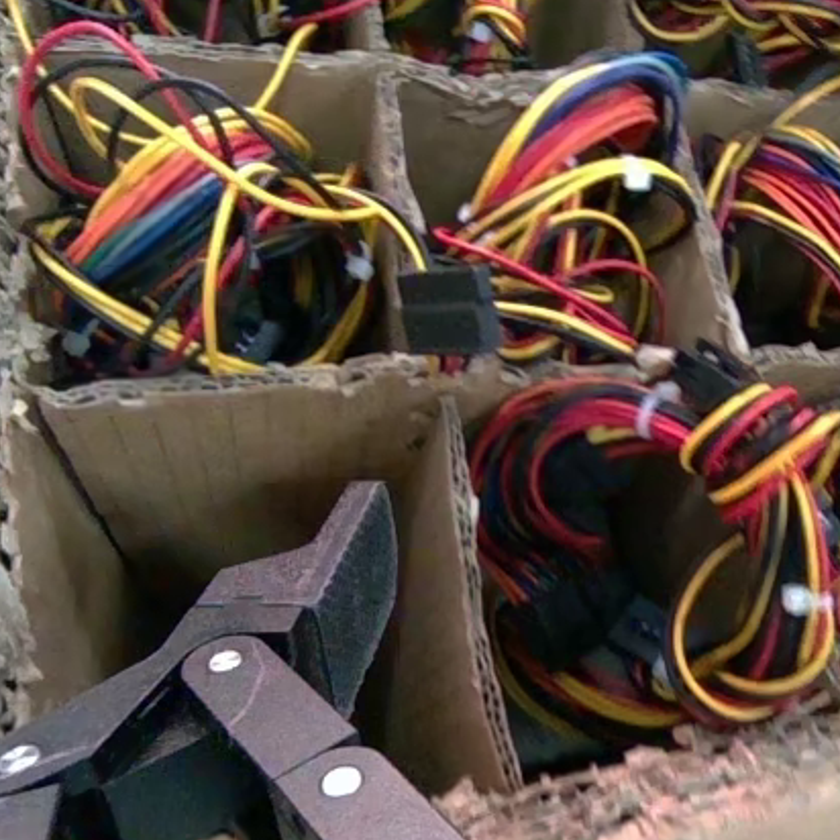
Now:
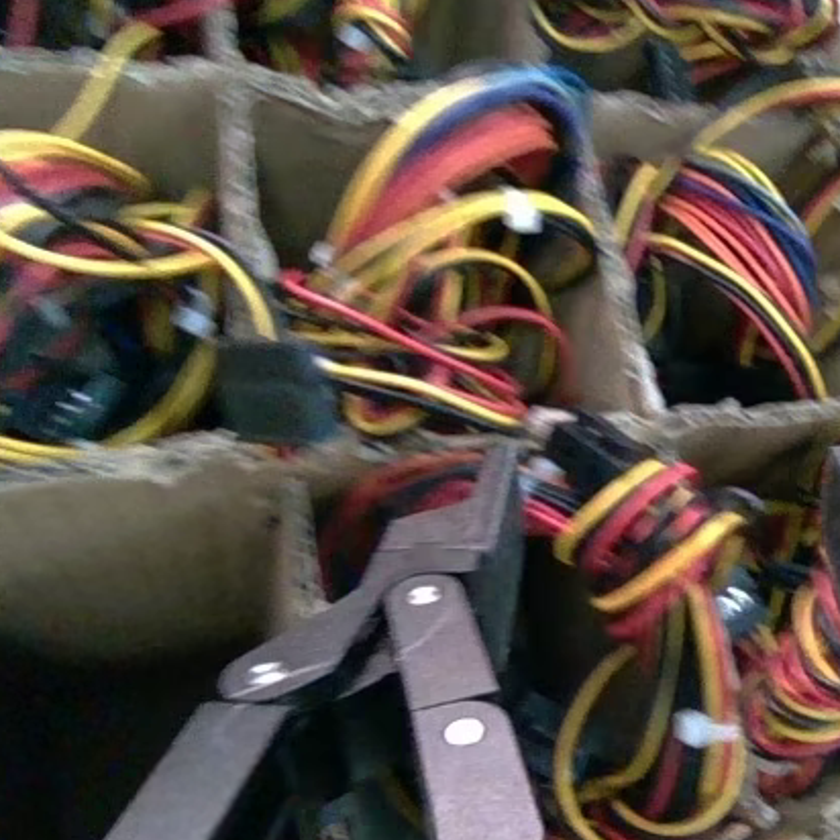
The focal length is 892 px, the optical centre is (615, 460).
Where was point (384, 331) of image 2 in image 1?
[522, 272]
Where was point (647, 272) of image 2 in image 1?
[729, 235]
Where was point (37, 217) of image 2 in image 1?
[257, 170]
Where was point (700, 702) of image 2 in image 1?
[802, 574]
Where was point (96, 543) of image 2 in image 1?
[277, 451]
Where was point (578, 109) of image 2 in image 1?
[679, 88]
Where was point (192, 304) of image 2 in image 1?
[359, 253]
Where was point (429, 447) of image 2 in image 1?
[557, 373]
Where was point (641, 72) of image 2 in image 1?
[719, 62]
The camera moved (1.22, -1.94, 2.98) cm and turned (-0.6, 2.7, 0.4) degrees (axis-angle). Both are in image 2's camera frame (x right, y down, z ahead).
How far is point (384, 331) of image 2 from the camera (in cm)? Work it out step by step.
Same point in image 1: (522, 272)
Lens distortion: small
With the camera's turn undone = (522, 272) rotated by (0.6, -2.7, -0.4) degrees = (478, 262)
Parallax in x = 478 - 384 = 94 px
Pixels from centre = 478 - 615 = -137 px
Depth = (focal length × move right - pixels from centre × move ahead) / parallax = (892 × 1.22 - (-137) × 2.98) / 94 = (1088.24 - (-408.26)) / 94 = 1496.5 / 94 = 15.9 cm
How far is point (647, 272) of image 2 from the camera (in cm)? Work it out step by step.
Same point in image 1: (729, 235)
Lens distortion: small
With the camera's turn undone = (729, 235) rotated by (0.6, -2.7, -0.4) degrees = (685, 226)
Parallax in y = 226 - 272 = -46 px
Pixels from centre = 226 - 460 = -234 px
Depth = (focal length × move down - pixels from centre × move ahead) / parallax = (892 × (-1.94) - (-234) × 2.98) / (-46) = (-1730.48 - (-697.32)) / (-46) = -1033.16 / (-46) = 22.5 cm
